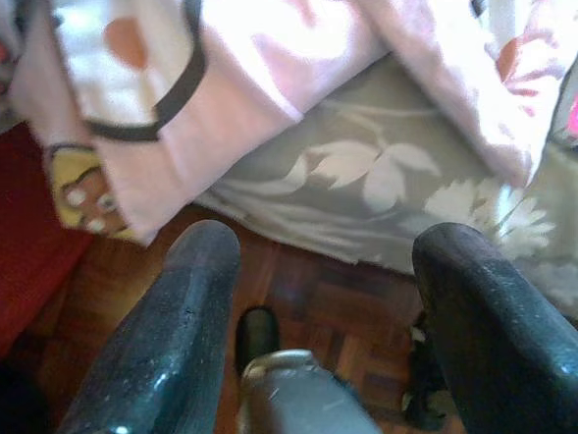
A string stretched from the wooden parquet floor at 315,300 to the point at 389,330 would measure 5.6 inches.
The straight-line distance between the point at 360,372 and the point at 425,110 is 22.1 inches.
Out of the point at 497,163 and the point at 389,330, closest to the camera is the point at 497,163.
